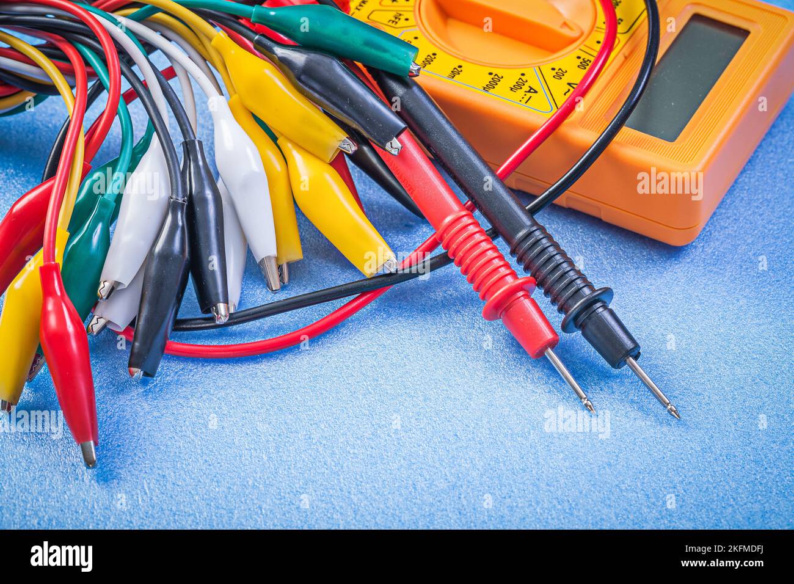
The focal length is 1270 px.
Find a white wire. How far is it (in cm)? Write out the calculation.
Pixel: (184, 88)
Edges: (158, 24), (198, 130)
Apparent span = sqrt((198 - 158)^2 + (130 - 24)^2) = 113 px
Actual span ≈ 2.8 cm
Depth = focal length * actual span / apparent span = 1270 * 2.8 / 113 = 31.5 cm
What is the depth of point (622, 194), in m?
0.316
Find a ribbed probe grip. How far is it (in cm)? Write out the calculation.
Pixel: (574, 295)
Edges: (521, 234), (634, 357)
Apparent span = sqrt((634 - 521)^2 + (357 - 234)^2) = 167 px
Actual span ≈ 3.7 cm
Depth = focal length * actual span / apparent span = 1270 * 3.7 / 167 = 28.1 cm
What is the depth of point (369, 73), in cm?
31.0
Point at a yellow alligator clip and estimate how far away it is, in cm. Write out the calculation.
Pixel: (275, 184)
Edges: (238, 94), (298, 259)
Apparent span = sqrt((298 - 238)^2 + (259 - 94)^2) = 176 px
Actual span ≈ 4.2 cm
Depth = focal length * actual span / apparent span = 1270 * 4.2 / 176 = 30.3 cm
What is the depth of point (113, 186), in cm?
29.3
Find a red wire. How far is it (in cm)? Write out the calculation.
Pixel: (66, 146)
Edges: (50, 262), (76, 49)
Apparent span = sqrt((76 - 50)^2 + (262 - 49)^2) = 215 px
Actual span ≈ 4.8 cm
Depth = focal length * actual span / apparent span = 1270 * 4.8 / 215 = 28.4 cm
